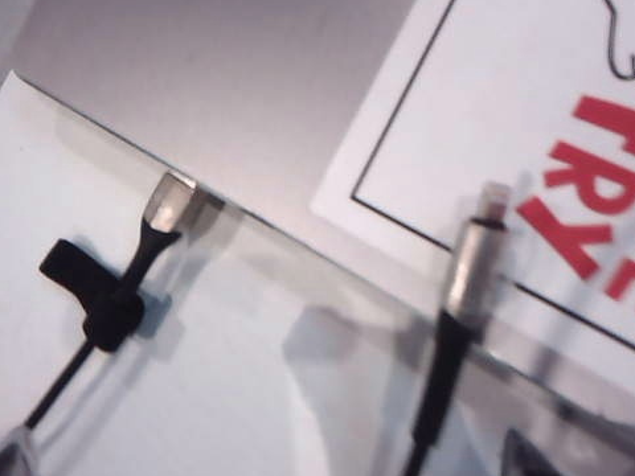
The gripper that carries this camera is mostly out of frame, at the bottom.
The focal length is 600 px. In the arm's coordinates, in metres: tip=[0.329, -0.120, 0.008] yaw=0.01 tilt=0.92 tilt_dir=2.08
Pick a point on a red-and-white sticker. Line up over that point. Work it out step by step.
Red-and-white sticker: at (603, 98)
Where the gripper would land: (385, 439)
Gap right in the picture ≈ 0.052 m
Gap up in the picture ≈ 0.064 m
Picture right, in the arm's axes = (cos(yaw), sin(yaw)) = (cos(0.01), sin(0.01)) = (1.000, 0.010)
Picture up, in the arm's axes = (-sin(yaw), cos(yaw)) = (-0.010, 1.000)
Move = gap right × picture right + gap up × picture up = 0.052 × (1.000, 0.010) + 0.064 × (-0.010, 1.000) = (0.051, 0.065) m
New position = tip + move = (0.329, -0.120) + (0.051, 0.065) = (0.380, -0.055) m
Length of the move = √(0.051² + 0.065²) = 0.083 m
Lined up before moving (within 0.02 m)? 0.083 ≥ 0.02, so no
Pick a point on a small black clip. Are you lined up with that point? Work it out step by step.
Small black clip: at (94, 290)
Where the gripper would land: (385, 439)
Gap right in the picture ≈ -0.094 m
Gap up in the picture ≈ 0.037 m
Picture right, in the arm's axes = (cos(yaw), sin(yaw)) = (cos(0.01), sin(0.01)) = (1.000, 0.010)
Picture up, in the arm's axes = (-sin(yaw), cos(yaw)) = (-0.010, 1.000)
Move = gap right × picture right + gap up × picture up = -0.094 × (1.000, 0.010) + 0.037 × (-0.010, 1.000) = (-0.094, 0.036) m
New position = tip + move = (0.329, -0.120) + (-0.094, 0.036) = (0.235, -0.084) m
Length of the move = √((-0.094)² + 0.036²) = 0.101 m
Lined up (within 0.02 m)? 0.101 ≥ 0.02, so no
